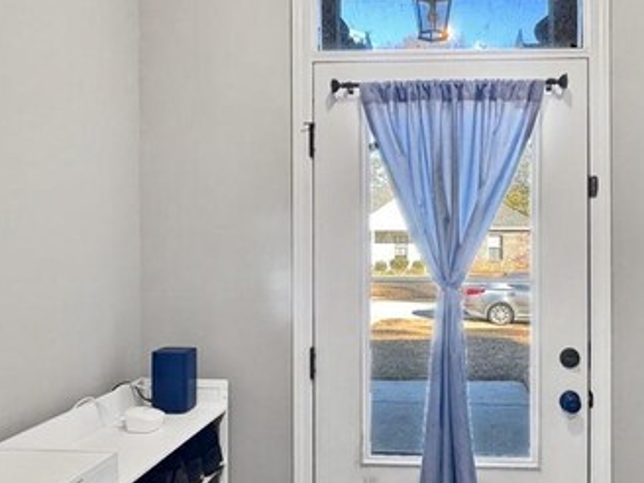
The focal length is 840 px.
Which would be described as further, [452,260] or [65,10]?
[452,260]

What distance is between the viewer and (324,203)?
9.31ft

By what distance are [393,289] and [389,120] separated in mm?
555

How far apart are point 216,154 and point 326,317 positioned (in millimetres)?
664

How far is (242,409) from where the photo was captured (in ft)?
9.26

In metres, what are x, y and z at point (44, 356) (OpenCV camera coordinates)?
(-0.70, 0.29, 2.06)

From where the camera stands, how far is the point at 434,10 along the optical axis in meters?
2.92

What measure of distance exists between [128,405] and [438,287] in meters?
1.06

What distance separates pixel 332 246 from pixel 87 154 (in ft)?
2.88

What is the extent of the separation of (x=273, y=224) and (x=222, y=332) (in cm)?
40

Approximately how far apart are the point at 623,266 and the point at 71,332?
5.68 ft

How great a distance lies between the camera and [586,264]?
9.14 ft

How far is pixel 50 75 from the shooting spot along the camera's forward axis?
2.14 metres

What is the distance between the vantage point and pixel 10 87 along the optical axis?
192cm

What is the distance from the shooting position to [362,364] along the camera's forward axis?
2824 millimetres

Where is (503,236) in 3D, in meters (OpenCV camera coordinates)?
(0.59, -0.01, 2.81)

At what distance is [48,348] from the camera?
2089 mm

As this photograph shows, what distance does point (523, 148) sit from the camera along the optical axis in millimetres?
2789

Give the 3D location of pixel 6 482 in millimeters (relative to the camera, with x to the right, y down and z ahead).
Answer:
(-553, 422, 1425)

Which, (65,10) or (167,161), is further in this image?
(167,161)
